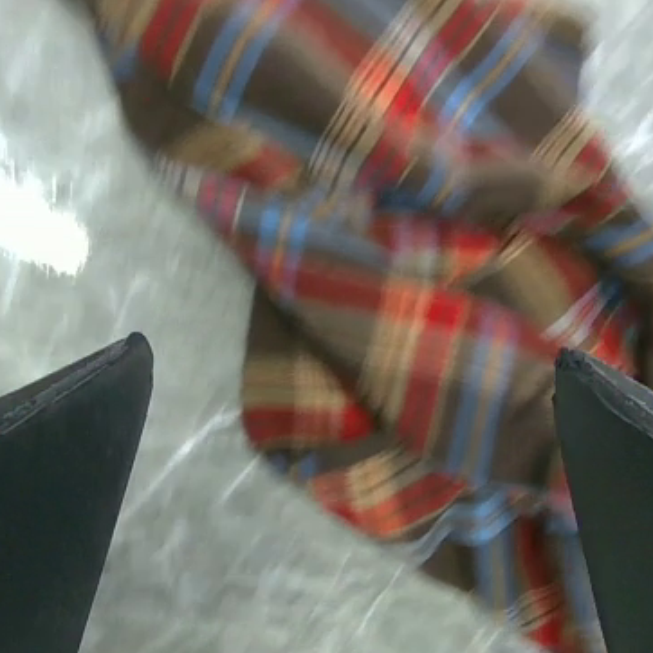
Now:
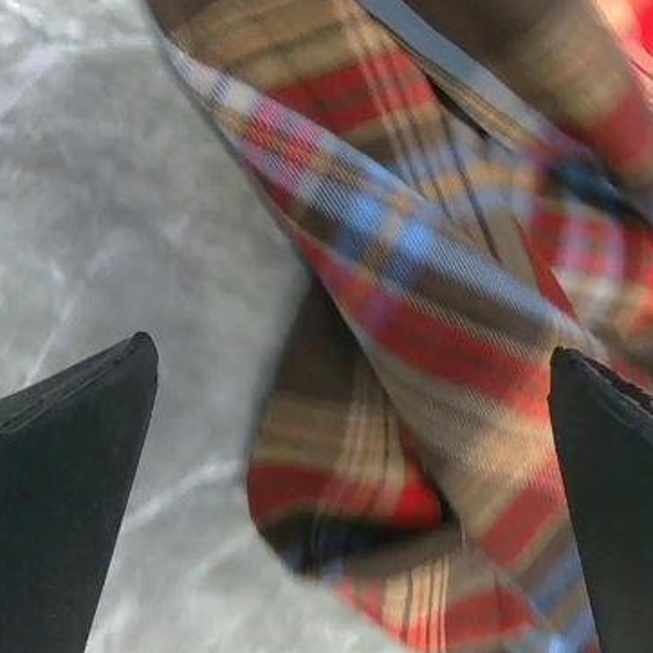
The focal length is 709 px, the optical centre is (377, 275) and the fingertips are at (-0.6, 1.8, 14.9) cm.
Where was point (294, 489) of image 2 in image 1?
[274, 423]
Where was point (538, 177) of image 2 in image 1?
[373, 199]
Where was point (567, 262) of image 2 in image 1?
[398, 242]
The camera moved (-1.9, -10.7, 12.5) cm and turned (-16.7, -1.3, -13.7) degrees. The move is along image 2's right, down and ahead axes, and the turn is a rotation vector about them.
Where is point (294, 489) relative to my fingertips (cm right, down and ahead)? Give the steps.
In image 1: (274, 423)
Lens distortion: small
With the camera's turn undone = (274, 423) rotated by (16.7, 1.3, 13.7) degrees = (284, 190)
Disparity in y = 190 - 489 = -299 px
Pixels from centre = 190 - 275 = -85 px
Depth = (focal length * move down - pixels from centre * move ahead) / disparity = (709 * (-10.7) - (-85) * 12.5) / (-299) = (-7586.3 - (-1062.5)) / (-299) = -6523.8 / (-299) = 21.8 cm
Right of the camera = (x - centre x) * depth / focal length = (294 - 377) * 21.8 / 709 = -2.6 cm
Down from the camera = (y - centre y) * depth / focal length = (489 - 275) * 21.8 / 709 = 6.6 cm
From the fingertips = (right, down, depth) - fingertips = (-2.6, 6.6, 21.8) - (-0.6, 1.8, 14.9) = (-2.0, 4.8, 6.9) cm
Between the fingers? no
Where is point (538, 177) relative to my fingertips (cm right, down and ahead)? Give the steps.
In image 1: (373, 199)
Lens distortion: small
With the camera's turn undone = (373, 199) rotated by (16.7, 1.3, 13.7) degrees = (435, -18)
Disparity in y = -18 - 177 = -195 px
Pixels from centre = -18 - 275 = -293 px
Depth = (focal length * move down - pixels from centre * move ahead) / disparity = (709 * (-10.7) - (-293) * 12.5) / (-195) = (-7586.3 - (-3662.5)) / (-195) = -3923.8 / (-195) = 20.1 cm
Right of the camera = (x - centre x) * depth / focal length = (538 - 377) * 20.1 / 709 = 4.6 cm
Down from the camera = (y - centre y) * depth / focal length = (177 - 275) * 20.1 / 709 = -2.8 cm
From the fingertips = (right, down, depth) - fingertips = (4.6, -2.8, 20.1) - (-0.6, 1.8, 14.9) = (5.2, -4.6, 5.2) cm
Between the fingers? no
